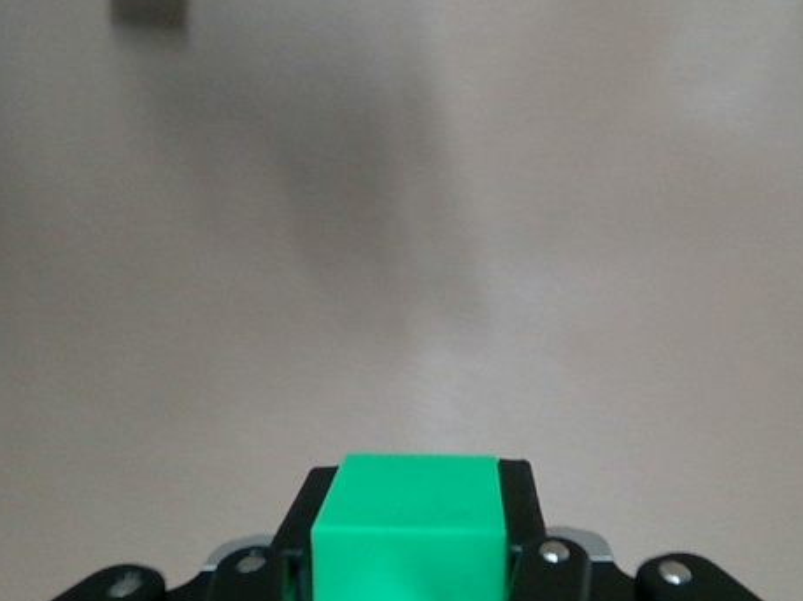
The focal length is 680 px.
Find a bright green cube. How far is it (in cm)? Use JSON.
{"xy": [411, 528], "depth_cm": 12.2}
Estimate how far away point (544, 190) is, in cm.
33.9
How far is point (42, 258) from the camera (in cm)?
31.5
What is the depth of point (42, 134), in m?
0.315
